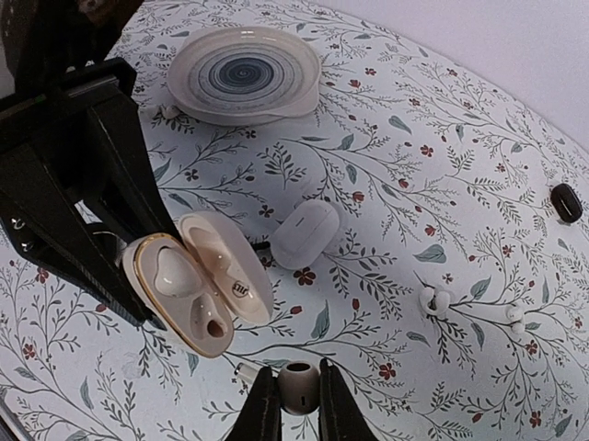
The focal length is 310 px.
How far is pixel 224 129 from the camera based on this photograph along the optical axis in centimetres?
32.0

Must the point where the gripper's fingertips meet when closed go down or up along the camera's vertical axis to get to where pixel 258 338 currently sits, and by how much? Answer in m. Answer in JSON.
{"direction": "down", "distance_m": 0.041}

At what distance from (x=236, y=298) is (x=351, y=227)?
177 mm

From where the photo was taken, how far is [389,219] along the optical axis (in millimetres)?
285

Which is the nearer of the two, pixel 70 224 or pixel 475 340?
pixel 70 224

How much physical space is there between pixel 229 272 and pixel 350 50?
407 mm

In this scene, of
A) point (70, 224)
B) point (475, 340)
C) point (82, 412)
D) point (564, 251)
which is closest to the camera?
point (70, 224)

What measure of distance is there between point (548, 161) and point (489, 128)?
11.2 cm

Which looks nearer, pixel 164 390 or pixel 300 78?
pixel 164 390

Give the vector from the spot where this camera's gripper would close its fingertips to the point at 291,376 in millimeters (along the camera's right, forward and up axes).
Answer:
(-3, -8, 6)

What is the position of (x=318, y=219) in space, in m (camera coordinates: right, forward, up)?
(0.019, 0.253, 0.000)

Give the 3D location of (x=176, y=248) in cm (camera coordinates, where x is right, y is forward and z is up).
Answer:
(-4.2, 10.4, -1.0)

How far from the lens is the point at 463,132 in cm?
34.8

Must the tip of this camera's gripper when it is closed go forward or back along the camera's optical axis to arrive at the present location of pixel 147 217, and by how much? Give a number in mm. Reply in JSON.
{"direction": "forward", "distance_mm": 18}

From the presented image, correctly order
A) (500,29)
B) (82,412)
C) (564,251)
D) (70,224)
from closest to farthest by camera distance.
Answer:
(70,224)
(82,412)
(564,251)
(500,29)

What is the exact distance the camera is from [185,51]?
0.35m

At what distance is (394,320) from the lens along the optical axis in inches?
9.58

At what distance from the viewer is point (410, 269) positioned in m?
0.26

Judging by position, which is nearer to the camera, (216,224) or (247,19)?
(216,224)

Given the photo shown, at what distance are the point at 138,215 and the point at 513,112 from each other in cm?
50.5

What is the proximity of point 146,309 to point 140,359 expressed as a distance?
156 millimetres

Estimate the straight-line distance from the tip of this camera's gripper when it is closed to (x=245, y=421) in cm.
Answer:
3.4

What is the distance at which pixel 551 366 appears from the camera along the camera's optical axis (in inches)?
8.80

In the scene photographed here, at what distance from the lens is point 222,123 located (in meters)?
0.30

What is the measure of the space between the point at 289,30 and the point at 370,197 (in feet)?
1.00

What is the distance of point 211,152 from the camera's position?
305 mm

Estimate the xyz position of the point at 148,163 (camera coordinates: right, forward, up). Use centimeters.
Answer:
(-5.9, 11.5, 2.2)
